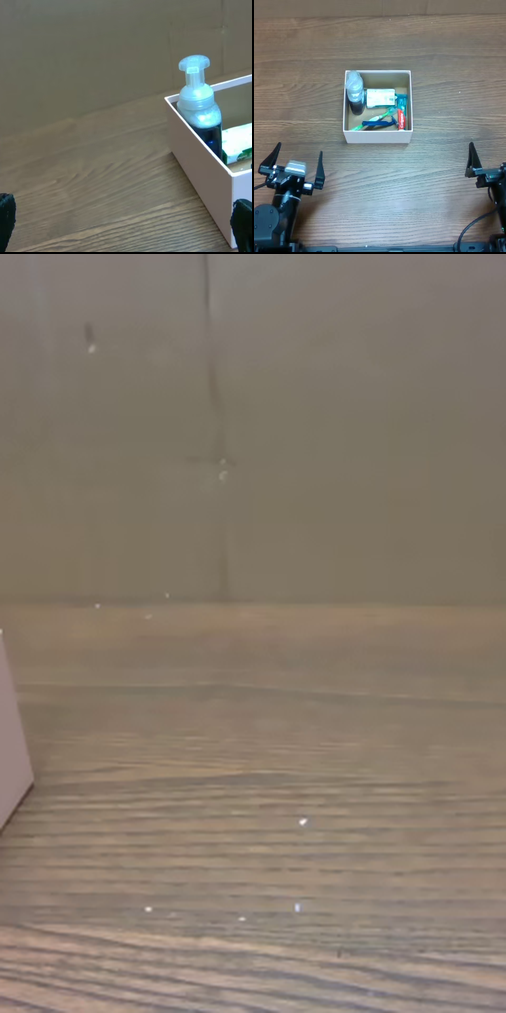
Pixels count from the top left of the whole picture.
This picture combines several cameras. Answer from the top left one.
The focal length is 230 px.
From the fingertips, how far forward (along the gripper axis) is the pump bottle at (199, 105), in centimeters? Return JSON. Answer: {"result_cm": 18.8}
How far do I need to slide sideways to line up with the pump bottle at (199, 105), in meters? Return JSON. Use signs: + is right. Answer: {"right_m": 0.094}
